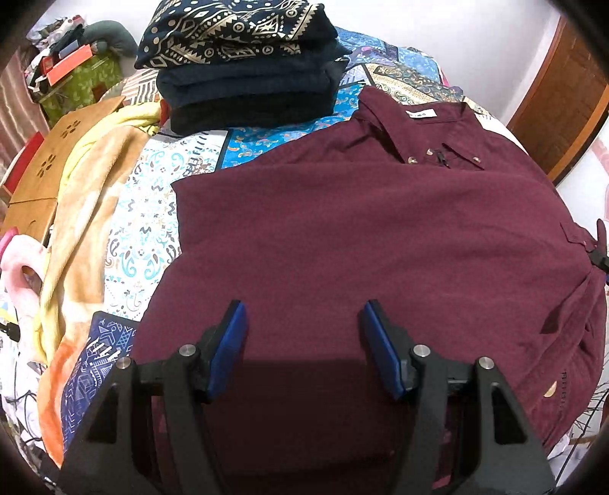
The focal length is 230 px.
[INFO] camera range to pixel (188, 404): 49 millimeters
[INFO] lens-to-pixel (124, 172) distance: 215 millimeters
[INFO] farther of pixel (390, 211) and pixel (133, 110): Pixel (133, 110)
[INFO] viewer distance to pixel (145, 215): 215 millimeters
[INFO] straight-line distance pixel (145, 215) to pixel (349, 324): 236 millimeters
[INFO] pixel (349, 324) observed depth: 120 millimeters
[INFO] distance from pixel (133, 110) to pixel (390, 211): 378 millimeters
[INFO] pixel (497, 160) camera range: 206 millimeters
